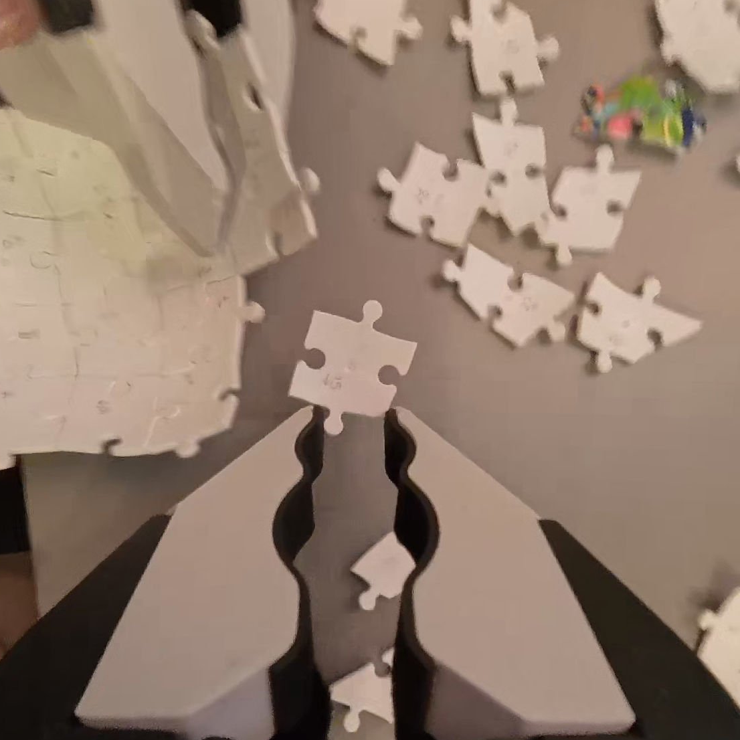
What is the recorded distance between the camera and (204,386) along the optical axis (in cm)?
15.3

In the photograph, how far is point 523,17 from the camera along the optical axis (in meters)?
0.211

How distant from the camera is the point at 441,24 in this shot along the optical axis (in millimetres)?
209

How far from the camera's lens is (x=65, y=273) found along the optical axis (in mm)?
163

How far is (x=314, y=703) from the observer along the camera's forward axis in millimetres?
157

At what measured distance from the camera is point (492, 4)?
0.688 ft

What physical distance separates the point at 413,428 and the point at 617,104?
0.503 ft

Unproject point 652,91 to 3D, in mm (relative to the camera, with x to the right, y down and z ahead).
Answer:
(96, -92, 210)

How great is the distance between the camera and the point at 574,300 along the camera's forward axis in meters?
0.198

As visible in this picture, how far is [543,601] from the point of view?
75mm

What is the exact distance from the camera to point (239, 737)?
0.198 feet

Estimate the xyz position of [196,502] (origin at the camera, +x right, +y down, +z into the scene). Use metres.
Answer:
(-0.032, 0.025, 0.094)

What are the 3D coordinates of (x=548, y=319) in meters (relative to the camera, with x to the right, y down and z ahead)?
(0.060, -0.014, 0.192)
